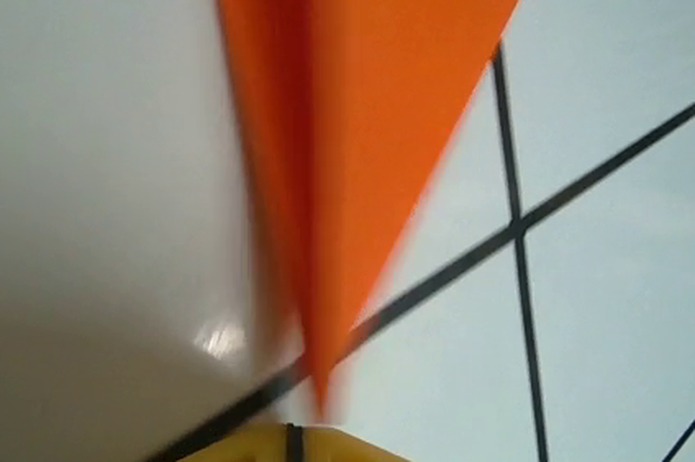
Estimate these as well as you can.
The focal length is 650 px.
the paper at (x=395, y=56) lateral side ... right
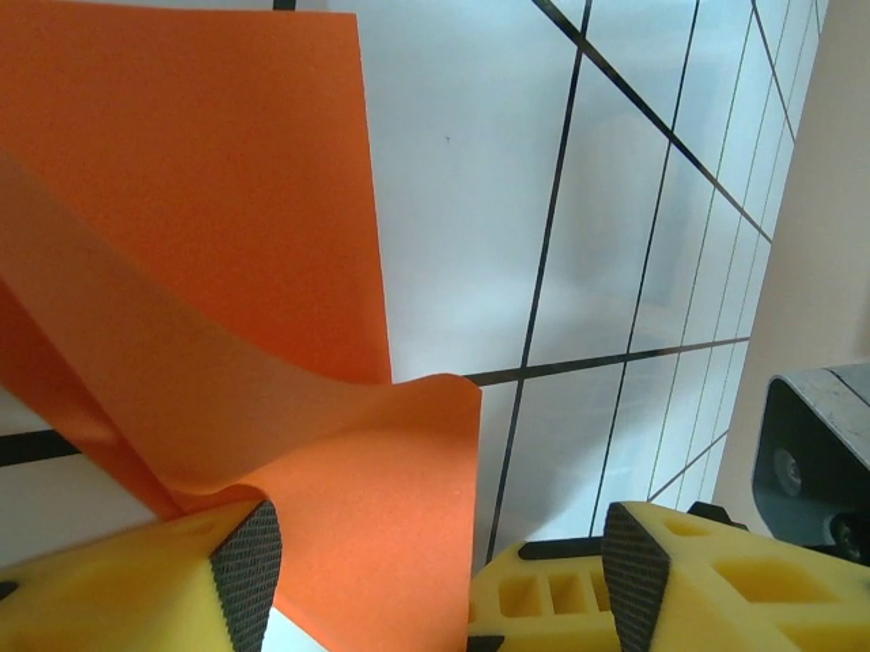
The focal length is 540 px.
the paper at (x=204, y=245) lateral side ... left
